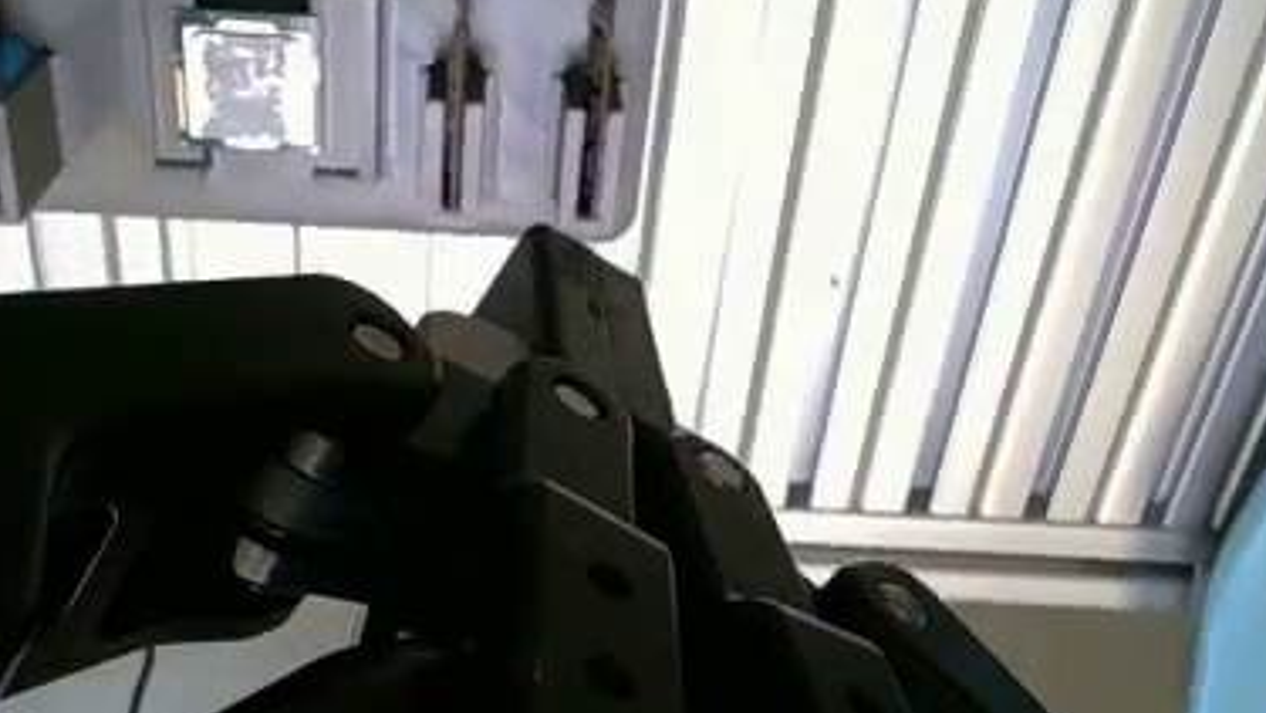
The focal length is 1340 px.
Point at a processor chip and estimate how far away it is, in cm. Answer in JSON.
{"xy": [248, 65], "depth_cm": 34.2}
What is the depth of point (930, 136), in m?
0.370
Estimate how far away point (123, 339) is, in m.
0.096
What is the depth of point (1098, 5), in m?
0.349
